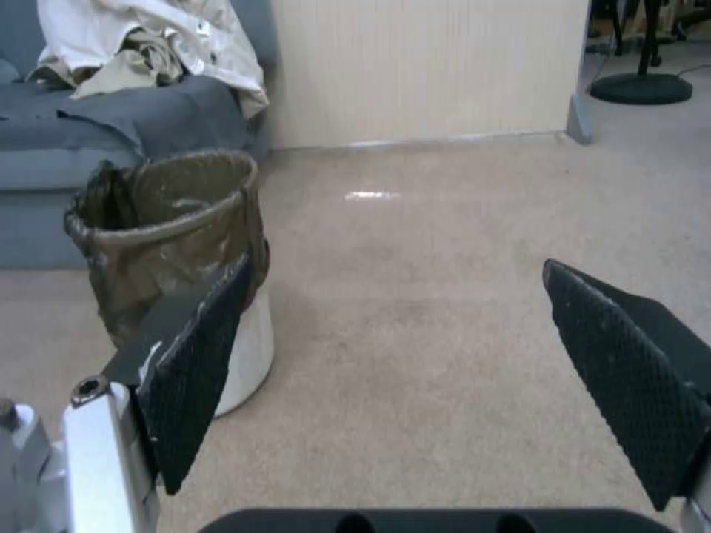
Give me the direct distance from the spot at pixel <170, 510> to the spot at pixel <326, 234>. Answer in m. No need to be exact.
About 0.58 m apart.
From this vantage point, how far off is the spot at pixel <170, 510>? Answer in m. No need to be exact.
I'd say 0.43 m.
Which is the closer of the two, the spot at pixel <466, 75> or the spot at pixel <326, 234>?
The spot at pixel <326, 234> is in front.
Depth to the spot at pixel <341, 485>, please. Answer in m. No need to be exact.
Close to 0.42 m.
